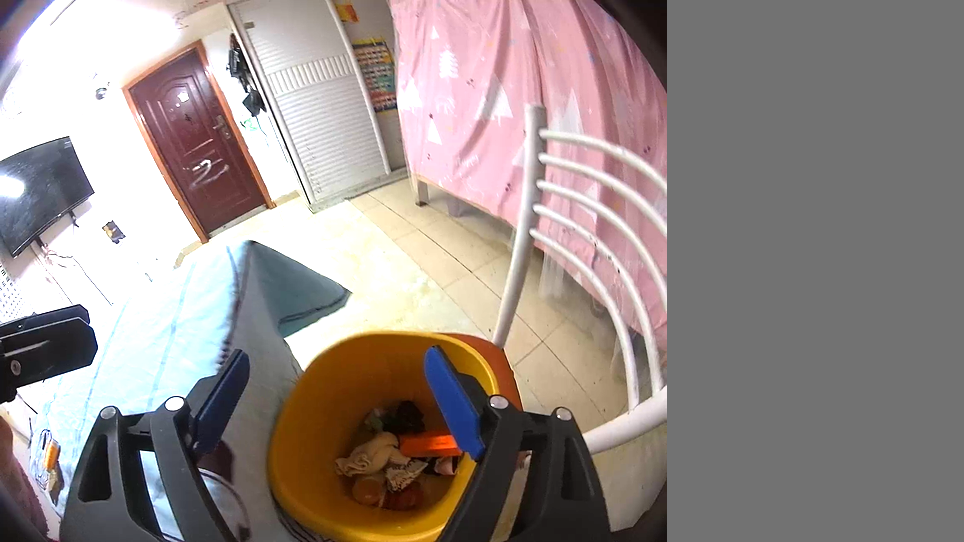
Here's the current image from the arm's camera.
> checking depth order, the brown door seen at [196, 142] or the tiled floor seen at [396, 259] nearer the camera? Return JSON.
{"value": "tiled floor"}
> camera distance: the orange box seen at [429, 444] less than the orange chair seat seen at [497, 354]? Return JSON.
{"value": true}
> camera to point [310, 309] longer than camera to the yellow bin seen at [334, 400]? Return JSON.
{"value": true}
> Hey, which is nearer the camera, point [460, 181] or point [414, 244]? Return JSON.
{"value": "point [460, 181]"}
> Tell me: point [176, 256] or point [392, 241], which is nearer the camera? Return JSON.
{"value": "point [392, 241]"}
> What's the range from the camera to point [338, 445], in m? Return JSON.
{"value_m": 0.34}
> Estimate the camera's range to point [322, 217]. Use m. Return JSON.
{"value_m": 2.03}
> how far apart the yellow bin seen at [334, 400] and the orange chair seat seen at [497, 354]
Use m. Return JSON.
{"value_m": 0.33}
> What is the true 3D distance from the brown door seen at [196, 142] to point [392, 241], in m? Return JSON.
{"value_m": 2.11}
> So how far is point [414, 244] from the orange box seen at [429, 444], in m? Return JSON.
{"value_m": 1.27}
